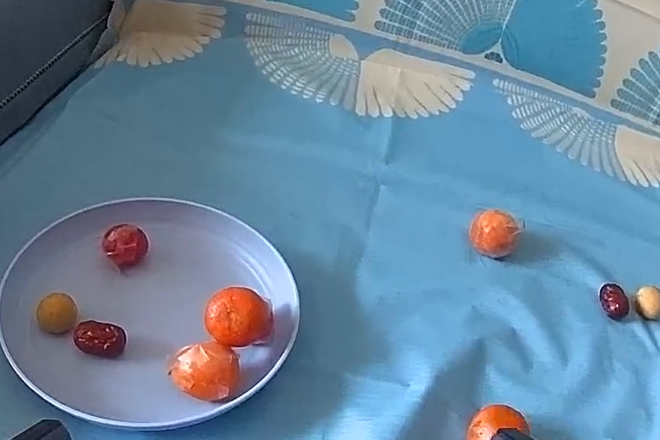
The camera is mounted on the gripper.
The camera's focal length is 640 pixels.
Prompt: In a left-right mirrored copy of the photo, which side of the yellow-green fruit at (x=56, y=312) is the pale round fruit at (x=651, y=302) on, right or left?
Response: left

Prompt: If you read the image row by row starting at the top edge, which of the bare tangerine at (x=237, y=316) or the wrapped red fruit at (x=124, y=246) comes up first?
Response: the wrapped red fruit

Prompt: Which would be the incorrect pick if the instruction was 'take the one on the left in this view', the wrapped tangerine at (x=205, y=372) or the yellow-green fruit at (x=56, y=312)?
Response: the wrapped tangerine

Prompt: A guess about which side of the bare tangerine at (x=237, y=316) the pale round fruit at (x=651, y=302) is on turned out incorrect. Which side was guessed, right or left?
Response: left

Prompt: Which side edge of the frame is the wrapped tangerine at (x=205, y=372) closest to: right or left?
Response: left

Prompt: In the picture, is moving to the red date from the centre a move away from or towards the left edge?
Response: towards

